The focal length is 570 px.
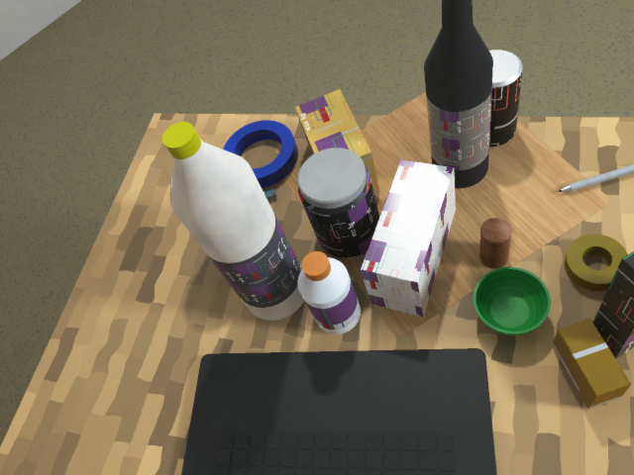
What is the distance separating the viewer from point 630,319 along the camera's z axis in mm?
546

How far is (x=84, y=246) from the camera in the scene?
2.070 m

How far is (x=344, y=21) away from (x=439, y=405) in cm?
208.4

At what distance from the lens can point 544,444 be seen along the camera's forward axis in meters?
0.597

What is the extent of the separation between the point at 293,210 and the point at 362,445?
344 millimetres

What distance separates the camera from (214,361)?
0.716m

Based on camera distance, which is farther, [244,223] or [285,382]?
[285,382]

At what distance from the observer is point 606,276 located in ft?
2.149

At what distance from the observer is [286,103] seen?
222.6 centimetres

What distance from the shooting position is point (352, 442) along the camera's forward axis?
627mm

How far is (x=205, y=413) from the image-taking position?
683mm

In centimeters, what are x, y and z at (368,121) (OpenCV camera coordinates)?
(7.8, -17.9, 88.4)

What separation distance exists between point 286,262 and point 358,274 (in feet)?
0.395

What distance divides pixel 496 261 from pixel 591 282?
10.6 centimetres

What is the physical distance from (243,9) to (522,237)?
87.60 inches

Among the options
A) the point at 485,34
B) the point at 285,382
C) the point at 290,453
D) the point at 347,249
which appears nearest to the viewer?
the point at 290,453

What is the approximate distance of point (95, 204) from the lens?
2.169m

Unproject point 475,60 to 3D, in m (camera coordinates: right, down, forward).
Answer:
(0.170, -0.189, 0.614)

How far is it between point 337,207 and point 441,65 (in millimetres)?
193

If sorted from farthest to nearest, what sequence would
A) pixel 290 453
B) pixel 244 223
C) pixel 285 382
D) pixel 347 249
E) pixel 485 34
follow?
pixel 485 34, pixel 347 249, pixel 285 382, pixel 290 453, pixel 244 223

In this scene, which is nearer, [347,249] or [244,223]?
[244,223]

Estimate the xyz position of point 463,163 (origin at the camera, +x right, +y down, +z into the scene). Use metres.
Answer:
(0.188, -0.095, 0.737)
